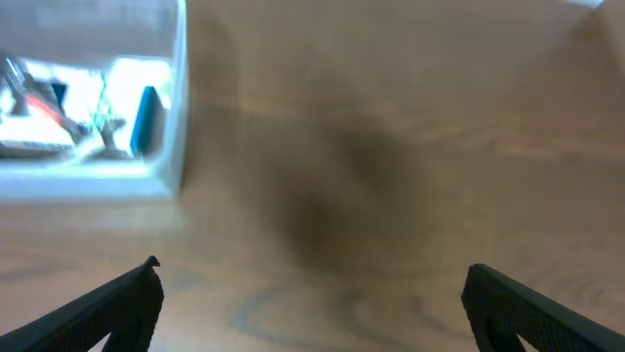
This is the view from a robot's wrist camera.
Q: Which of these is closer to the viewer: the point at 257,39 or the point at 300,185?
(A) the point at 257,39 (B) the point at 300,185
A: B
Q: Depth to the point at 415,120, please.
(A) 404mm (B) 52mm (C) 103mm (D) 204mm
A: A
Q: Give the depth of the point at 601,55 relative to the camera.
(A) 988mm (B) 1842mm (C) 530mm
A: C
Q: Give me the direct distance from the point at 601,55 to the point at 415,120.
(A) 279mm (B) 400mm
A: B
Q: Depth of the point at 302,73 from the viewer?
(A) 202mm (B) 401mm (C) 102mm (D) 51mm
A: B
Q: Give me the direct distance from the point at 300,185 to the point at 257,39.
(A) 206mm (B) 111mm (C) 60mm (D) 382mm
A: A
